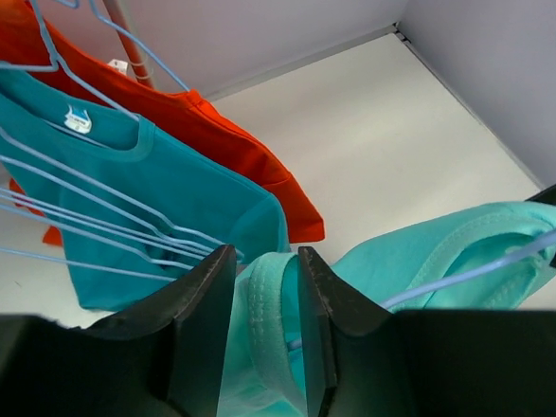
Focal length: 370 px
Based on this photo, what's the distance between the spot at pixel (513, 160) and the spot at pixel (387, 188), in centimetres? 29.0 cm.
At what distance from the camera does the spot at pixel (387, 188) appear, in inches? 27.7 in.
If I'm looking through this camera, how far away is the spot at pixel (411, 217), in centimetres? 68.0 cm.
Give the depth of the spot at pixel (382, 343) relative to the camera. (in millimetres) 44 mm.
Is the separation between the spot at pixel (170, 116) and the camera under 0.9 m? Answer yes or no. Yes.
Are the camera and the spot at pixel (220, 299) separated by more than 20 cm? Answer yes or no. No.
